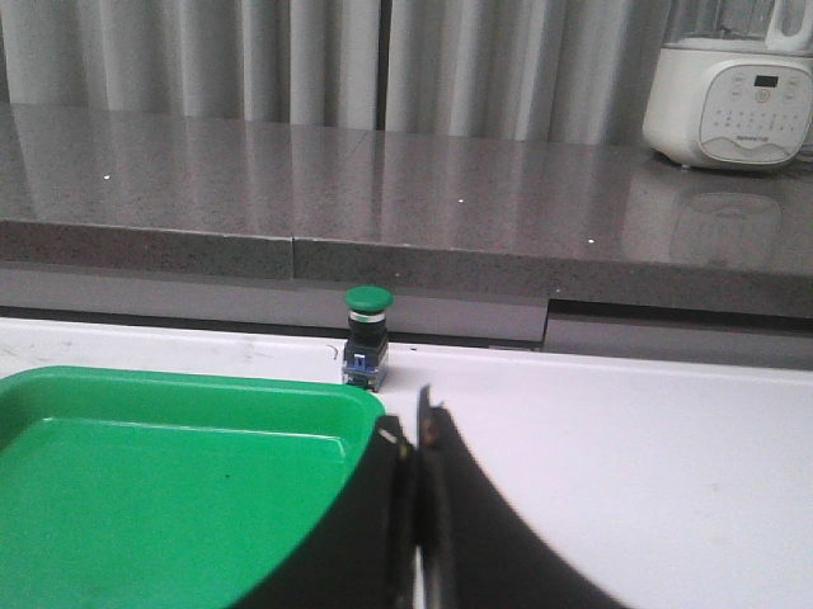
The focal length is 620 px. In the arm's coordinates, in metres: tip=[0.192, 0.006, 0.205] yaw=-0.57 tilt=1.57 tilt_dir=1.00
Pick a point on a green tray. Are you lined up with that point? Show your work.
Green tray: pixel (156, 489)
Going straight down, the gripper lands: below the picture
Error right in the picture ≈ -0.148 m
Error up in the picture ≈ 0.211 m
Picture right, in the arm's axes = (cos(yaw), sin(yaw)) = (cos(-0.57), sin(-0.57)) = (0.842, -0.540)
Picture up, in the arm's axes = (-sin(yaw), cos(yaw)) = (0.540, 0.842)
Move = error right * picture right + error up * picture up = -0.148 * (0.842, -0.540) + 0.211 * (0.540, 0.842) = (-0.011, 0.258) m
Goal = tip + move = (0.192, 0.006) + (-0.011, 0.258) = (0.181, 0.264) m
Length of the move = sqrt((-0.011)^2 + 0.258^2) = 0.258 m
Lined up (within 0.02 m)? 0.258 >= 0.02, so no
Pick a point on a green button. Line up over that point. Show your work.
Green button: pixel (365, 298)
Going straight down, the gripper lands: below the picture
Error right in the picture ≈ -0.032 m
Error up in the picture ≈ 0.342 m
Picture right, in the arm's axes = (cos(yaw), sin(yaw)) = (cos(-0.57), sin(-0.57)) = (0.842, -0.540)
Picture up, in the arm's axes = (-sin(yaw), cos(yaw)) = (0.540, 0.842)
Move = error right * picture right + error up * picture up = -0.032 * (0.842, -0.540) + 0.342 * (0.540, 0.842) = (0.158, 0.305) m
Goal = tip + move = (0.192, 0.006) + (0.158, 0.305) = (0.350, 0.311) m
Length of the move = sqrt(0.158^2 + 0.305^2) = 0.343 m
Lined up before moving (within 0.02 m)? 0.343 >= 0.02, so no
